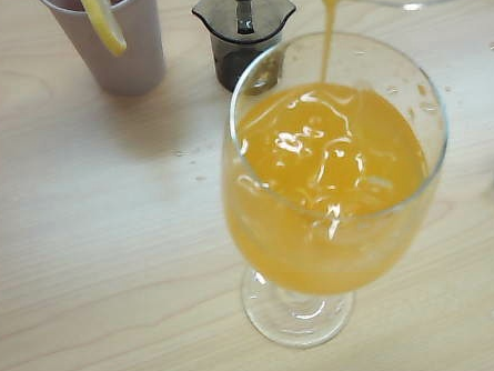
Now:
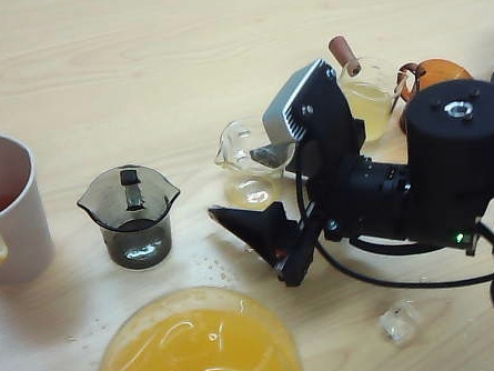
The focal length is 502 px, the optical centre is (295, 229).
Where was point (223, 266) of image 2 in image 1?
hidden
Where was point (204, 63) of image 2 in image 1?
out of view
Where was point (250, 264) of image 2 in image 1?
hidden
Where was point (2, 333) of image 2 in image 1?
[116, 140]
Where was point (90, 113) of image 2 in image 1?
out of view
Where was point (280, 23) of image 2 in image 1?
out of view
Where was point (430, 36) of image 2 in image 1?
out of view
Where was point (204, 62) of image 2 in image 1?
out of view
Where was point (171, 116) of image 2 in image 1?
out of view
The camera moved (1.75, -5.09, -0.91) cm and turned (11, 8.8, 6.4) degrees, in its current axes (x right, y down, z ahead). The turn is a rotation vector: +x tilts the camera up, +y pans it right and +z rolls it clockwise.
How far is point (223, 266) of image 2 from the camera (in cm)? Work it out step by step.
Match in image 1: hidden, so can't triangulate
Depth by eye ≈ 40.8 cm
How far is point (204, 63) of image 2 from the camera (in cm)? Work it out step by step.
Match in image 1: out of view, so can't triangulate
Depth by eye ≈ 54.2 cm
